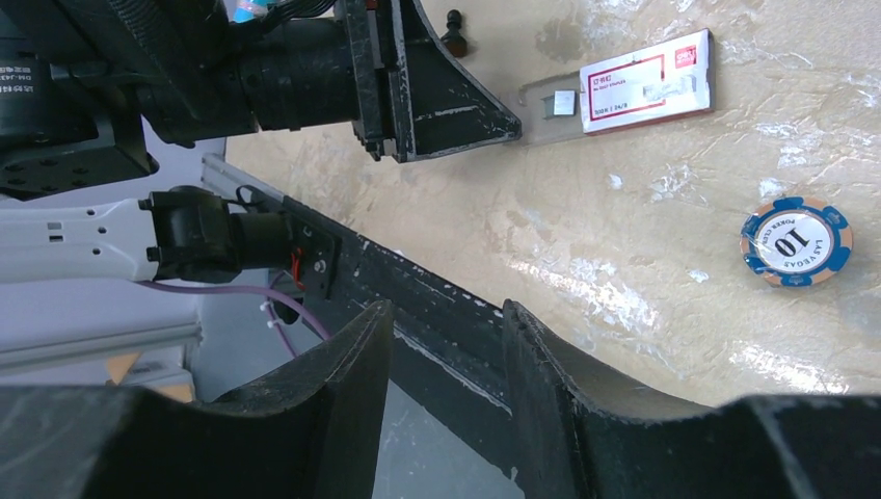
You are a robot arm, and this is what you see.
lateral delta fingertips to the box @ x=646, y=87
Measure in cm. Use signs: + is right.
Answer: 10.7
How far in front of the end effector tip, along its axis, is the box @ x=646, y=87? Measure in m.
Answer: 0.146
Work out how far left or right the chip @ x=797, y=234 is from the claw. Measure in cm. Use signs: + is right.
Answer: 15.5
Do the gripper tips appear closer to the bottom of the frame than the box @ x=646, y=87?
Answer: yes
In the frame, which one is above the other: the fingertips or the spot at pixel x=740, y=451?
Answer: the fingertips
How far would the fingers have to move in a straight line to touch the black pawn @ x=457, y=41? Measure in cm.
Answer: 25.2
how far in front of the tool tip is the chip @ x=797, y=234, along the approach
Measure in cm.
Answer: 5.8
